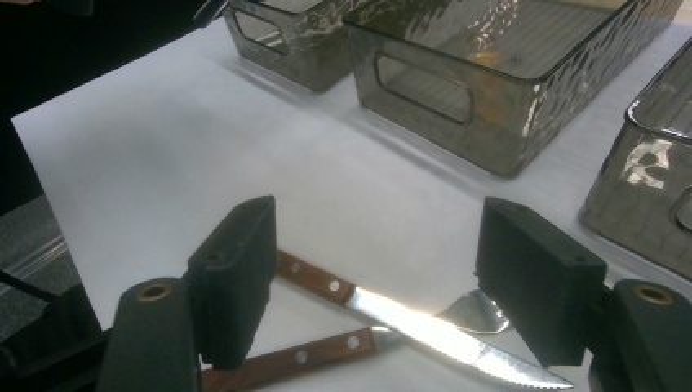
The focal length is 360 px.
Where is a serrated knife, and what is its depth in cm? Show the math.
Position in the image: (431, 330)
Opposite edges: (416, 340), (428, 315)
Apparent size = sqrt((428 - 416)**2 + (340 - 315)**2) = 28 px
Real size ~ 1.4 cm
Depth = focal length * real size / apparent size = 360 * 1.4 / 28 = 18.0 cm
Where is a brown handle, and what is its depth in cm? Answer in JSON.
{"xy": [286, 363], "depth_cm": 17.5}
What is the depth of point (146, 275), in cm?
23.7
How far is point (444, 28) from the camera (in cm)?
34.6
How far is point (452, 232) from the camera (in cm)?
21.8
